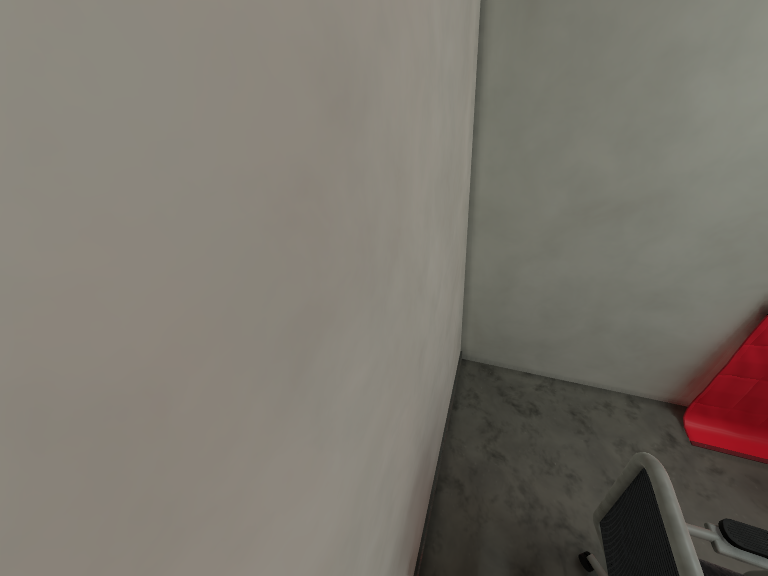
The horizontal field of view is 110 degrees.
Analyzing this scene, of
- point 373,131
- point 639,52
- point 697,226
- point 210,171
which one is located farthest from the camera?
point 697,226

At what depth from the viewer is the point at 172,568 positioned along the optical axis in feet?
0.464

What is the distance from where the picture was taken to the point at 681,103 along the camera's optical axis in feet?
2.595

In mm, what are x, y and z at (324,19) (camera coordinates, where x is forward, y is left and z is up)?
(196, 43, 195)

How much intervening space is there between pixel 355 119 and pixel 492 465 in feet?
5.202

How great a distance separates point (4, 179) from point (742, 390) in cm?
206.6

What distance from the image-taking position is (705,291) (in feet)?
3.487

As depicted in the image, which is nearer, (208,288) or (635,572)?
(208,288)

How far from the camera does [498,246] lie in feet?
4.128

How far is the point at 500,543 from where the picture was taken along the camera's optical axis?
3.634 ft

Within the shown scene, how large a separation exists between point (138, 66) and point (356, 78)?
0.617 ft

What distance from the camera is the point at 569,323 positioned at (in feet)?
4.492

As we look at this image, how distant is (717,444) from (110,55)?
85.96 inches

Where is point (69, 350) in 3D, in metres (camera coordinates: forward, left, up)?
(0.096, 0.112, -0.022)

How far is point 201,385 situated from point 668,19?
4.158 feet

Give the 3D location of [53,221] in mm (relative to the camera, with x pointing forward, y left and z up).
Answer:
(89, 109, 22)

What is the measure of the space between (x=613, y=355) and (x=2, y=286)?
1871 millimetres

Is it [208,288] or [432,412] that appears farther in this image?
[432,412]

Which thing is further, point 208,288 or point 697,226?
point 697,226

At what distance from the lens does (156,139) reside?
112 millimetres

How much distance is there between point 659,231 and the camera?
99.8cm

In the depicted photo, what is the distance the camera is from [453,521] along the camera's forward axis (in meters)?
1.181

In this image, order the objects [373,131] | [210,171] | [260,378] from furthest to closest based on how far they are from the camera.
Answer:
[373,131]
[260,378]
[210,171]
